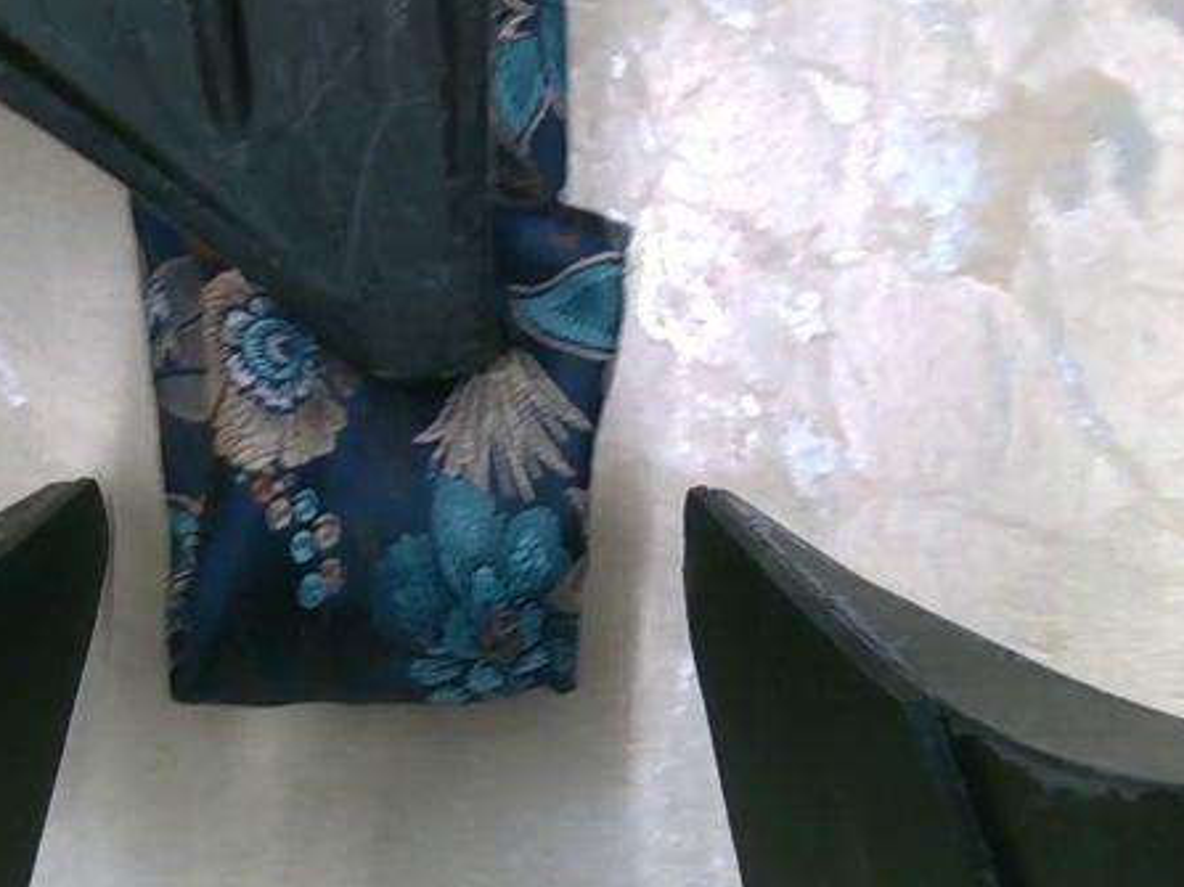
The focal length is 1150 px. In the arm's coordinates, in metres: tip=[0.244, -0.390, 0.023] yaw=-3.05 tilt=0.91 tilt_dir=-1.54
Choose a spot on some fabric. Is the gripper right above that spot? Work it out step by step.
Fabric: pixel (372, 501)
Where the gripper would land: (389, 511)
Offset right in the image ≈ -0.002 m
Offset up in the image ≈ 0.002 m
Image right, in the arm's axes = (cos(yaw), sin(yaw)) = (cos(-3.05), sin(-3.05)) = (-0.996, -0.091)
Image up, in the arm's axes = (-sin(yaw), cos(yaw)) = (0.091, -0.996)
Move = offset right · image right + offset up · image up = -0.002 · (-0.996, -0.091) + 0.002 · (0.091, -0.996) = (0.002, -0.002) m
Goal = tip + move = (0.244, -0.390) + (0.002, -0.002) = (0.246, -0.392) m
Distance to move = √(0.002² + (-0.002)²) = 0.003 m
Lined up (within 0.02 m)? 0.003 < 0.02, so yes
